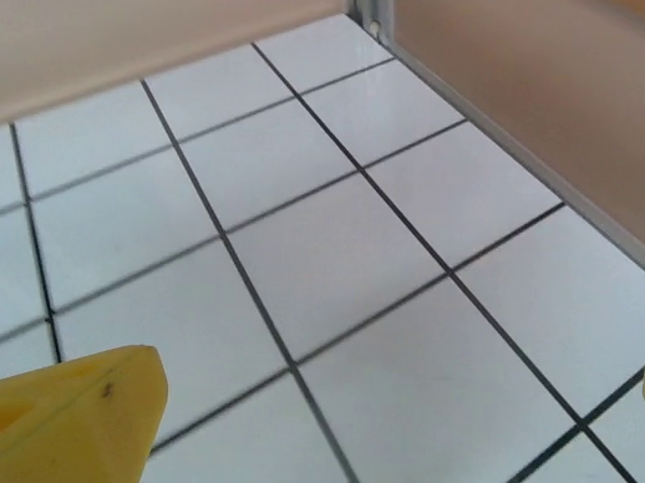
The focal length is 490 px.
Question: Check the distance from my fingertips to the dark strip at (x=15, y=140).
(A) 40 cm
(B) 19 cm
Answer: (A) 40 cm

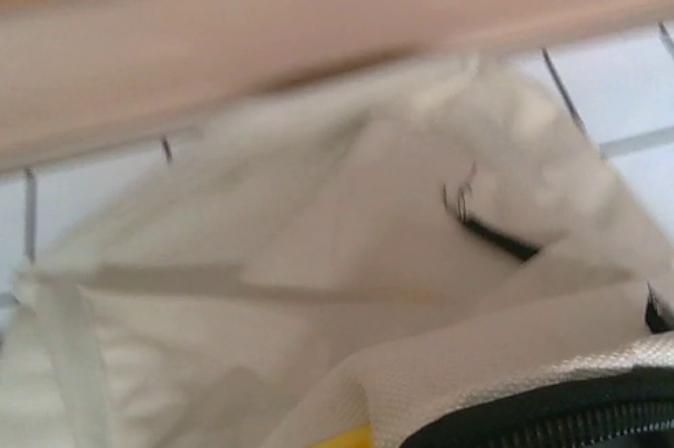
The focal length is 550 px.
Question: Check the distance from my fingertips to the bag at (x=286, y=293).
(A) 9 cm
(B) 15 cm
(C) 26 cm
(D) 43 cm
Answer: (C) 26 cm

